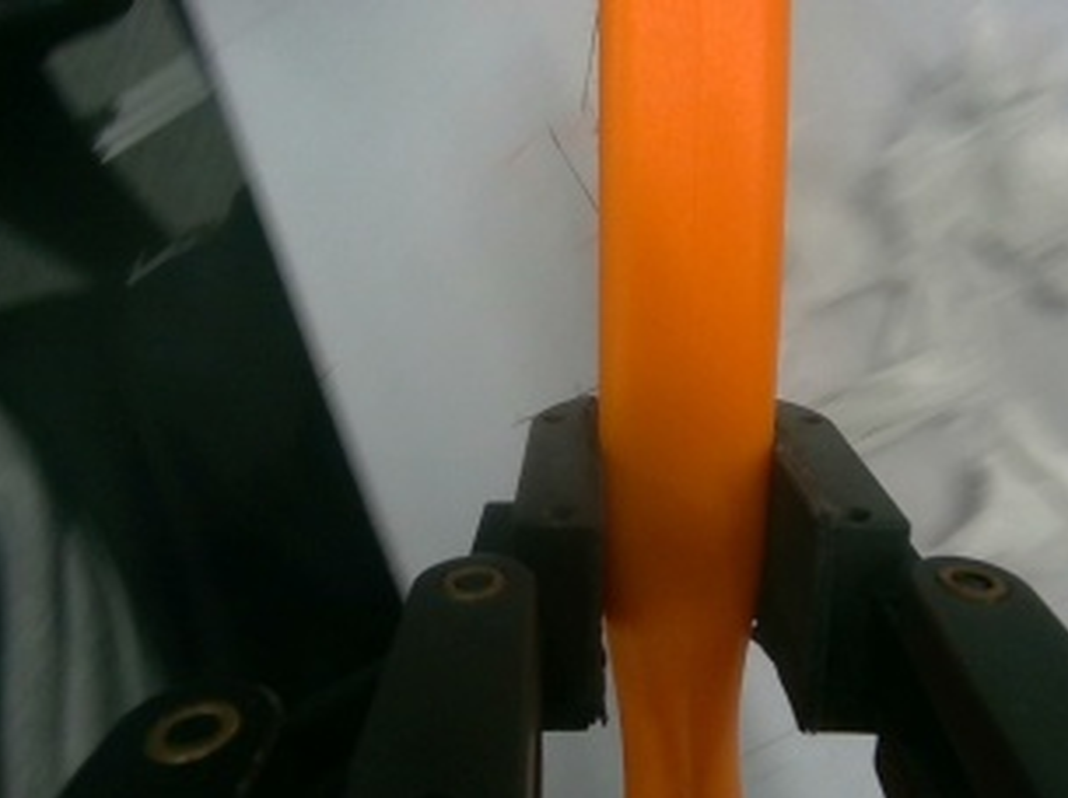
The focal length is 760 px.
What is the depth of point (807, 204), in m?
0.215
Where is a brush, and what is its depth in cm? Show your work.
Location: (691, 264)
Edges: (600, 419), (772, 420)
Size in pixels = sqrt((772 - 600)^2 + (420 - 419)^2) = 172 px
Actual size ≈ 2.0 cm
Distance = focal length * actual size / size in pixels = 760 * 2.0 / 172 = 8.8 cm
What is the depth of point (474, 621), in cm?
6.6
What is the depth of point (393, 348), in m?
0.239
